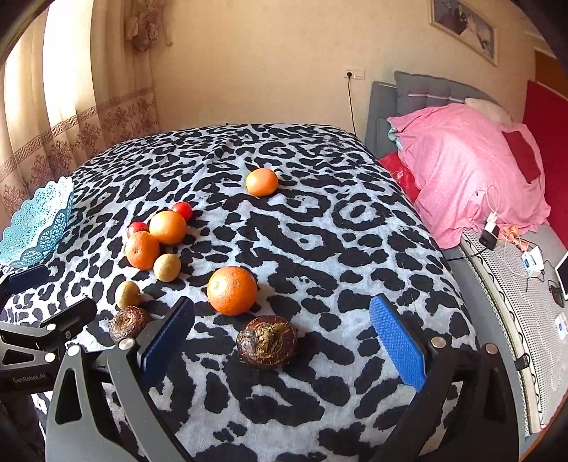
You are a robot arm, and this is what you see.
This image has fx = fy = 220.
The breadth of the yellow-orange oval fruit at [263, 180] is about 4 cm.
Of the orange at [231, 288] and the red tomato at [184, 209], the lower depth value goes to the orange.
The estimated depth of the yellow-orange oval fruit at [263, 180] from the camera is 27 cm.
